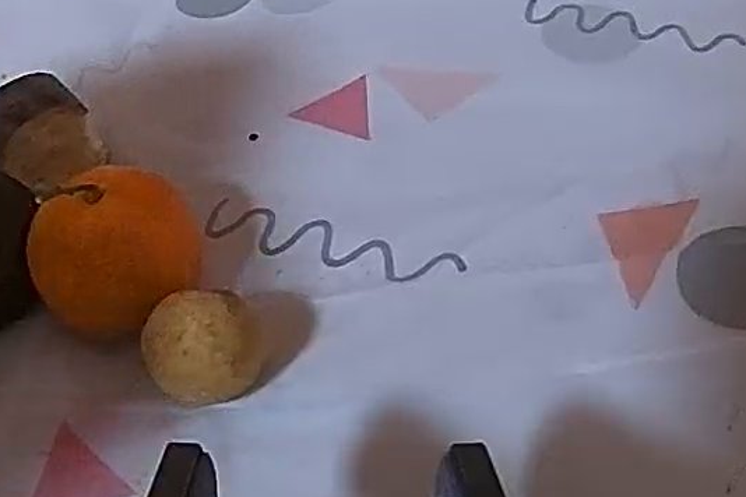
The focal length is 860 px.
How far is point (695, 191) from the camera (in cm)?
19.6
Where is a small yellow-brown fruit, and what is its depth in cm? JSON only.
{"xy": [199, 344], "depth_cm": 17.0}
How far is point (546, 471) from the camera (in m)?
0.16
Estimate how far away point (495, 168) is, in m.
0.22
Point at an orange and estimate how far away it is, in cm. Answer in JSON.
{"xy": [113, 242], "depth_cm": 18.3}
